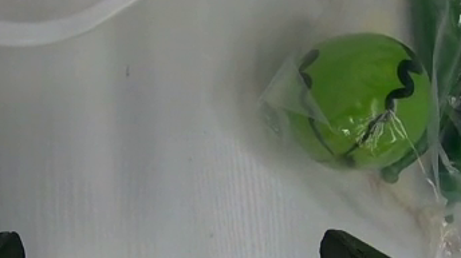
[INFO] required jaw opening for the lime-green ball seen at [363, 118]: 72 mm
